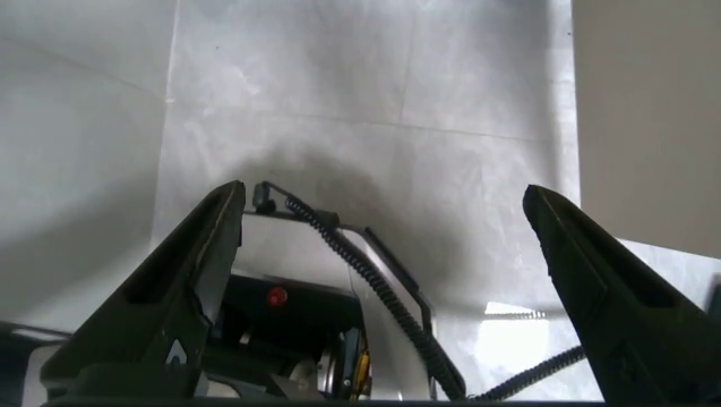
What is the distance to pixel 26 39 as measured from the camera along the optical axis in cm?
58.6

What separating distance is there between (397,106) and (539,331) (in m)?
0.537

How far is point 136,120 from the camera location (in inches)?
31.75

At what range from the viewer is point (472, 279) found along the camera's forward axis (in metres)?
0.761

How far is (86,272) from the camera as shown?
745 mm

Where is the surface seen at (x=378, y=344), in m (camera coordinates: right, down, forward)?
(0.026, 0.202, 0.534)

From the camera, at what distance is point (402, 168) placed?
77.7cm

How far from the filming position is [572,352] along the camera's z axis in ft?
2.348

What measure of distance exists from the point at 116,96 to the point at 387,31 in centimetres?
57.3

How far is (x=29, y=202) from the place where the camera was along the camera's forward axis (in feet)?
2.043

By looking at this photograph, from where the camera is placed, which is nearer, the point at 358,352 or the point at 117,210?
the point at 358,352

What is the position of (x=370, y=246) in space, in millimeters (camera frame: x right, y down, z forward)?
(14, 61, 525)

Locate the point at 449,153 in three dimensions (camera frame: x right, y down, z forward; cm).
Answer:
(18.2, -10.2, 75.8)

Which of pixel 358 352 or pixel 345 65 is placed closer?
pixel 358 352

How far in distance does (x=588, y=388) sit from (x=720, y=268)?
32.3cm

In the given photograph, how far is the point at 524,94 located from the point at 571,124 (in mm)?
104

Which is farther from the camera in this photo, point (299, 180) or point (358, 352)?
point (299, 180)

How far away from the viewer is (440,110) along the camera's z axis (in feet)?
2.481

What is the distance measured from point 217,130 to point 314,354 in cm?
56.0

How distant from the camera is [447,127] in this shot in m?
0.756

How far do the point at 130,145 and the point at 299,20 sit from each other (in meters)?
0.456
